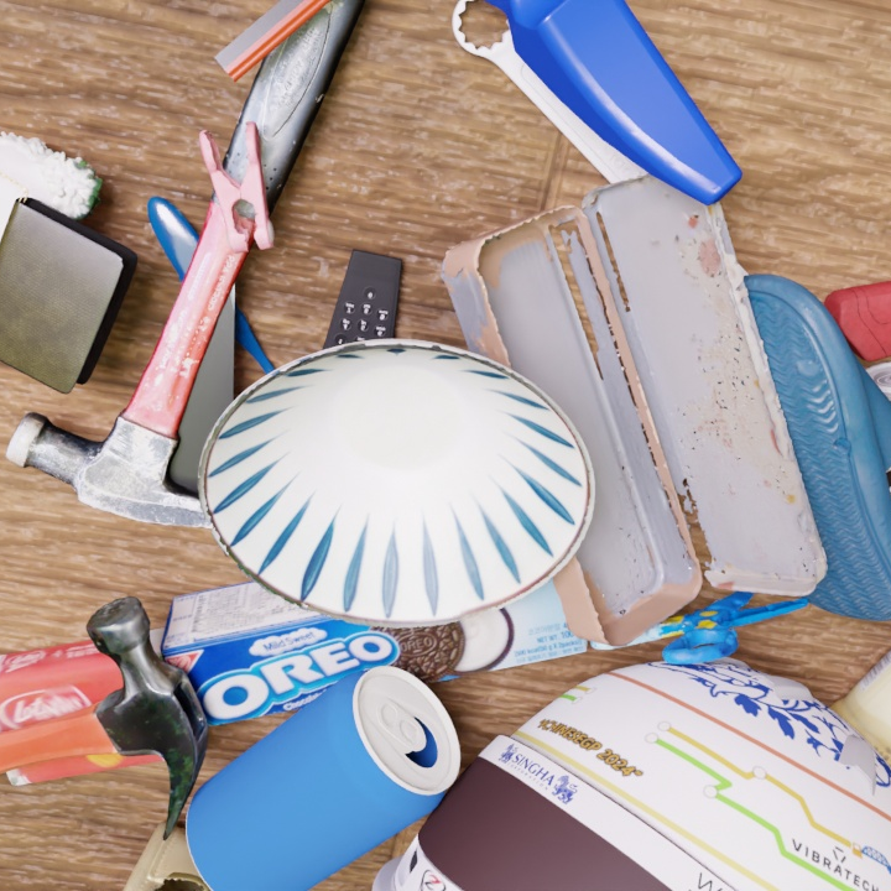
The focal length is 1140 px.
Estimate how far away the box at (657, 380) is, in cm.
54.3
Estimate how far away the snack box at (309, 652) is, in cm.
62.5
